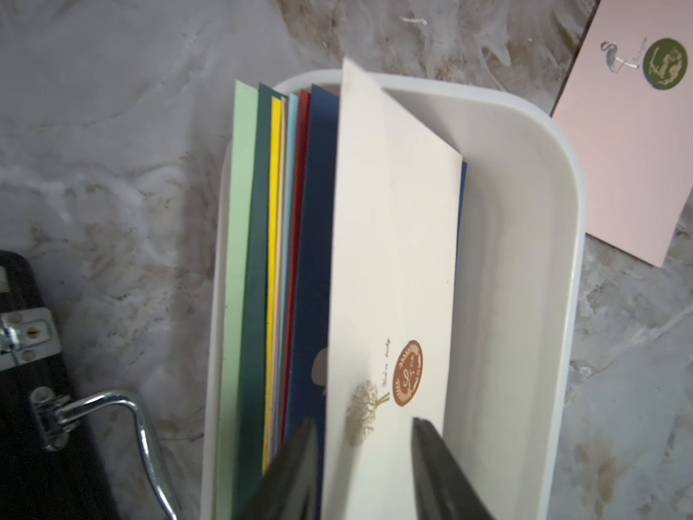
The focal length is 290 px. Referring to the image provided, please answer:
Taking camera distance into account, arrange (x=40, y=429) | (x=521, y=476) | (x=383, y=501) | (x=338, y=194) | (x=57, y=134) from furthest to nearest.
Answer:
(x=57, y=134) → (x=40, y=429) → (x=521, y=476) → (x=383, y=501) → (x=338, y=194)

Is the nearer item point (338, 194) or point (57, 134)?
point (338, 194)

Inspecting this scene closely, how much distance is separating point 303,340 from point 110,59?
207mm

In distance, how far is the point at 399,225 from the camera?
0.115 meters

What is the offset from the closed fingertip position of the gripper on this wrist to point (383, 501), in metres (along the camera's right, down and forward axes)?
(0.009, 0.042, 0.026)

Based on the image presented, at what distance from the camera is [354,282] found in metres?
0.096

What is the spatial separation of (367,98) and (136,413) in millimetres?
224

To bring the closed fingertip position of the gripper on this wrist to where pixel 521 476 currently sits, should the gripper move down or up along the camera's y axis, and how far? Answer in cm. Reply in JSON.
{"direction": "down", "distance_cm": 5.1}

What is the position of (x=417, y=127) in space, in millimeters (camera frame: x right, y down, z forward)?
(30, -52, 123)

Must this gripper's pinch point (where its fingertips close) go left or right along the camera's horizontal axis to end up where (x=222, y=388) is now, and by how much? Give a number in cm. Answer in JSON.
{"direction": "left", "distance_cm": 5.9}

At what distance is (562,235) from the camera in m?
0.131

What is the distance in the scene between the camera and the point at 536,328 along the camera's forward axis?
139mm

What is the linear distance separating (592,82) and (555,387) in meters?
0.187

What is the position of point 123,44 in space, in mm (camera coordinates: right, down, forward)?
(-136, -124, 194)

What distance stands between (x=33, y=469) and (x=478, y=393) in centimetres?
24.7

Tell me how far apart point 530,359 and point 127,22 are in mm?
297

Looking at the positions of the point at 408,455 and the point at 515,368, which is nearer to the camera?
the point at 408,455

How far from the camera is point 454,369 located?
7.57 inches

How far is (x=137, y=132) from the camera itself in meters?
0.195

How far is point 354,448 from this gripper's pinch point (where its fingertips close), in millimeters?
8

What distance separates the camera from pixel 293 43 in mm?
191

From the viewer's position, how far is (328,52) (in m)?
0.191

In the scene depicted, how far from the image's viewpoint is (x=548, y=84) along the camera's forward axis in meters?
0.188

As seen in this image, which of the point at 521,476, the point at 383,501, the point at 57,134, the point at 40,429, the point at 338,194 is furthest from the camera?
the point at 57,134

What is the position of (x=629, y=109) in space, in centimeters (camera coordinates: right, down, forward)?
(19.1, -9.4, 18.6)

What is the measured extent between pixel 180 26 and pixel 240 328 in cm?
18.5

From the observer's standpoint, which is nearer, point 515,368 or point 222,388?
point 222,388
